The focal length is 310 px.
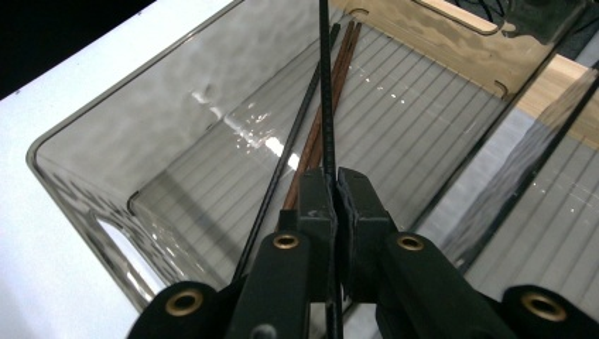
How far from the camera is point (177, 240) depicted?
0.197m

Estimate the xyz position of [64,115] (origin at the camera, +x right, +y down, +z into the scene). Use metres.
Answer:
(-0.191, -0.044, 0.247)

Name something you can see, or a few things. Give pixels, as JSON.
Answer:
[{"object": "thin black chopstick", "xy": [325, 85]}]

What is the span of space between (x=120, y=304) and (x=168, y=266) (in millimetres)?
40

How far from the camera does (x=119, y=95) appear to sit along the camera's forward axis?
0.160 meters

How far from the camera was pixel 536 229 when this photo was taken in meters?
0.185

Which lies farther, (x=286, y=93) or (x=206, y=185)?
(x=286, y=93)

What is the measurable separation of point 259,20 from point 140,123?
0.331 feet

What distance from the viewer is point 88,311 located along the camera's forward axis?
18.3 centimetres

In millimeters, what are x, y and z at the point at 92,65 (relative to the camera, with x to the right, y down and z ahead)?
(-181, -91, 267)

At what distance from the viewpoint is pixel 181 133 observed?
0.211 meters

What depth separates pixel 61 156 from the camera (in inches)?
6.00

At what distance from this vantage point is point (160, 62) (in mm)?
167

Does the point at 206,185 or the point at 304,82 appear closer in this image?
the point at 206,185

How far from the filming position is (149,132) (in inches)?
7.46

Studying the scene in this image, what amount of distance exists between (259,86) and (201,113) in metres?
0.054

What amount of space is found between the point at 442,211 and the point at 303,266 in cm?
16.0

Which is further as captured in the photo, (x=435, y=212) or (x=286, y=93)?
(x=286, y=93)
